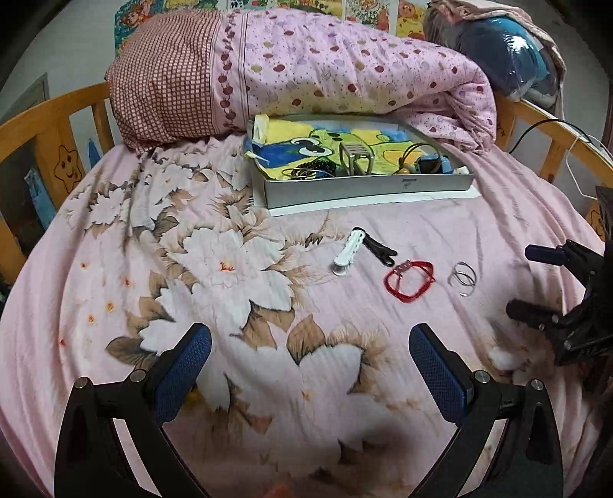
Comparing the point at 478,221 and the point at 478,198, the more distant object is the point at 478,198.
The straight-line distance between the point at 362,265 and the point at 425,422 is 5.3 inches.
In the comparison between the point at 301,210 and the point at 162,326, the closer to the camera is the point at 162,326.
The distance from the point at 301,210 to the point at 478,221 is 9.5 inches.
